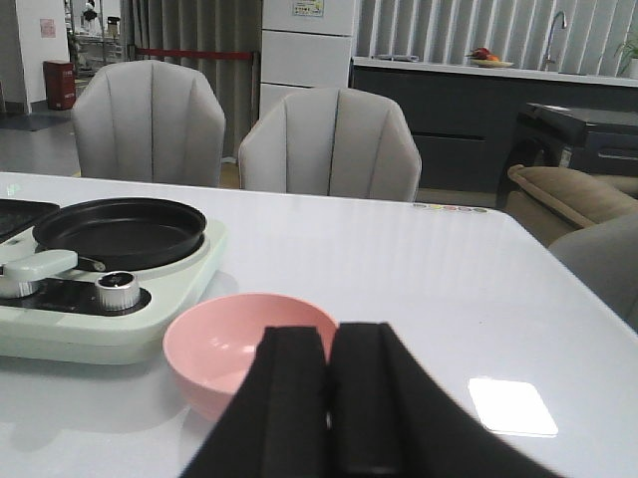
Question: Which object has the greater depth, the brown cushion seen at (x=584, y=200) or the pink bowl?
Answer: brown cushion

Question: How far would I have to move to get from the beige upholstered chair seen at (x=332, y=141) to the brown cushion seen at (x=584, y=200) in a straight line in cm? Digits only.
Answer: 69

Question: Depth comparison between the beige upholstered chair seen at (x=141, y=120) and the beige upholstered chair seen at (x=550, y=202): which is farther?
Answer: beige upholstered chair seen at (x=141, y=120)

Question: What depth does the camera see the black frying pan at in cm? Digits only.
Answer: 54

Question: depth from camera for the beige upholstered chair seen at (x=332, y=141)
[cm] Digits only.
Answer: 136

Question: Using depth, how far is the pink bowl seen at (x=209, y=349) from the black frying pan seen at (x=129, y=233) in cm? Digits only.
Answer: 20

